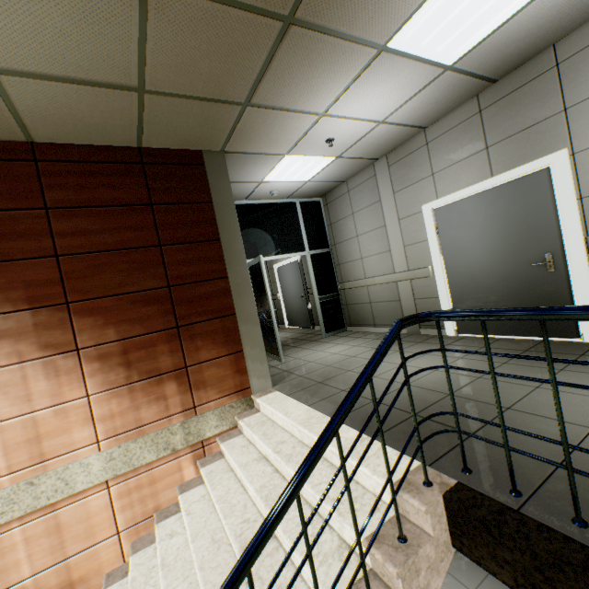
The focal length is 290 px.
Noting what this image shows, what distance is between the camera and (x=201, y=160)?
3.86 metres

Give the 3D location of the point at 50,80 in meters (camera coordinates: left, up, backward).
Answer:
(1.95, 1.71, -2.36)

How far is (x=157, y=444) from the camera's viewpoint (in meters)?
3.35

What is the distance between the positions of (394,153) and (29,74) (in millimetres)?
4829

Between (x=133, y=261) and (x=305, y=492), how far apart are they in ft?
9.67

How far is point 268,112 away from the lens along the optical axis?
132 inches

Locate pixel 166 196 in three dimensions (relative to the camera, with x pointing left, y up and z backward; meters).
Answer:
(1.58, 1.21, -3.62)

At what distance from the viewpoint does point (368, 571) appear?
5.39ft

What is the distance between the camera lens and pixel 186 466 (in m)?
3.50

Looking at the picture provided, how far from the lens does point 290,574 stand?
6.24ft

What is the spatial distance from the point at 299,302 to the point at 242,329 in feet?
17.0

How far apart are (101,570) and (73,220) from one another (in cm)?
367

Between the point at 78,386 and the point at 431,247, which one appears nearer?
the point at 78,386

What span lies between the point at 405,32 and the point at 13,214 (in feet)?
13.4

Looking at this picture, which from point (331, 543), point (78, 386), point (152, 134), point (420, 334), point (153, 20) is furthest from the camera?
point (420, 334)

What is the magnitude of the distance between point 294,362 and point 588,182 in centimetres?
446

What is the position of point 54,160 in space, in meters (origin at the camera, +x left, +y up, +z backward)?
(2.54, 1.42, -3.12)

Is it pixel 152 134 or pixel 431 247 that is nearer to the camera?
pixel 152 134

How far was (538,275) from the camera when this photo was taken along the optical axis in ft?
12.0

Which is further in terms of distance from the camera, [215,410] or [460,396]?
[215,410]

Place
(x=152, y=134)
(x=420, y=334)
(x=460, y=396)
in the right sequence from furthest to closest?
1. (x=420, y=334)
2. (x=152, y=134)
3. (x=460, y=396)

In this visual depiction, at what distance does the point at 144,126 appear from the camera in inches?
124

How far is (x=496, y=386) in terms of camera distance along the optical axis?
152cm
